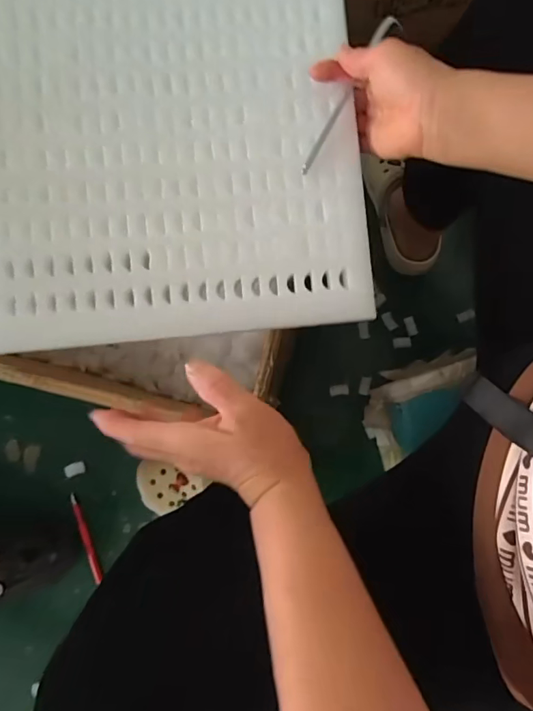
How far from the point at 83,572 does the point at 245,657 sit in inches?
17.83

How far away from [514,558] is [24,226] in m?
0.440

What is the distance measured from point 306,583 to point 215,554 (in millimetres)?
272

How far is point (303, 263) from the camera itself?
0.409m

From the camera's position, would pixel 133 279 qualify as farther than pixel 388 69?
Yes

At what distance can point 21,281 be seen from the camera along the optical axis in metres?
0.407

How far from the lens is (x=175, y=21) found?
1.358 ft

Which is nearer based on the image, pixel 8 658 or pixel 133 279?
pixel 133 279

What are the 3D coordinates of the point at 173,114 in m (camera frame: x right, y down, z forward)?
(-0.078, -0.209, 0.407)

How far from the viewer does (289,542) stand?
319 millimetres

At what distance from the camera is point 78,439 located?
0.814 metres

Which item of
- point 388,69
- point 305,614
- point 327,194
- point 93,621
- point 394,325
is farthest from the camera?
point 394,325

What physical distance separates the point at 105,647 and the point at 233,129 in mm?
447

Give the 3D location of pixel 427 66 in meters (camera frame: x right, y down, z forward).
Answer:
(0.122, -0.219, 0.334)

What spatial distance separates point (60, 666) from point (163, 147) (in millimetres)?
422

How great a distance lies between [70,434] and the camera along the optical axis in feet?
2.681

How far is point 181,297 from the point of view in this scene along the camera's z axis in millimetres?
418

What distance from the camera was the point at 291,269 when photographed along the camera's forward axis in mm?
410

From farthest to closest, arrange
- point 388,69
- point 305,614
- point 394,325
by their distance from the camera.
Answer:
point 394,325
point 388,69
point 305,614

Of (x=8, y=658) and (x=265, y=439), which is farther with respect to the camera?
(x=8, y=658)

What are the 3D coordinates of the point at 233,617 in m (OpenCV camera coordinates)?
(-0.027, 0.241, 0.481)

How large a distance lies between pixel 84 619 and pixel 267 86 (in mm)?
490

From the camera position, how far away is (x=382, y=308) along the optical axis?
76.9cm
